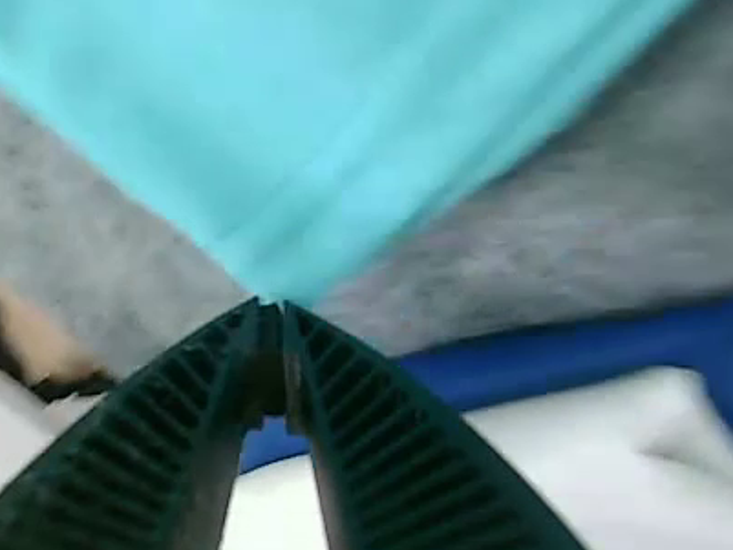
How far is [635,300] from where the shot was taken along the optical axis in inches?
6.58

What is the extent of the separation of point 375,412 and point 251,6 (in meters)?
0.073

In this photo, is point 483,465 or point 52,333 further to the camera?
point 52,333

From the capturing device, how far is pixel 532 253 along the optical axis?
166mm

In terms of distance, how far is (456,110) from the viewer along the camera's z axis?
139 millimetres

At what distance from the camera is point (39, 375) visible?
260 millimetres

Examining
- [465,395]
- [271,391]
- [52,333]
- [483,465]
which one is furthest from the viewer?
[52,333]

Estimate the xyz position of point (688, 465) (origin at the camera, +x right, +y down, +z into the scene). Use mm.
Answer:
(54, 32, 148)

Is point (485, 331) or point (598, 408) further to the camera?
point (485, 331)

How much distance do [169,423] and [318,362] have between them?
2.4 centimetres

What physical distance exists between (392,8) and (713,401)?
0.091 m

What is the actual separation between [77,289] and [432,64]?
0.123m

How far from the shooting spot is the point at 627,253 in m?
0.160

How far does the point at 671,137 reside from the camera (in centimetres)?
14.0

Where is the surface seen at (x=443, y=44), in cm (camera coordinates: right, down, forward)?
(1.2, -3.7, 13.3)

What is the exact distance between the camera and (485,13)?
5.05 inches

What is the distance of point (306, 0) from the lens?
135mm
